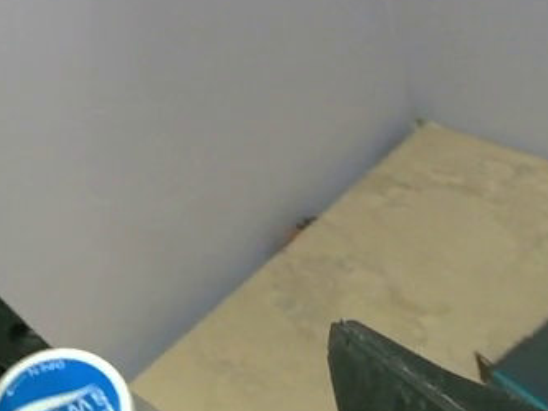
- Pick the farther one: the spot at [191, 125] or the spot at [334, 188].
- The spot at [334, 188].
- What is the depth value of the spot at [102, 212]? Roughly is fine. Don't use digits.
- Seventy-one centimetres.
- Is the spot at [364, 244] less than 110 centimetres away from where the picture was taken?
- Yep.
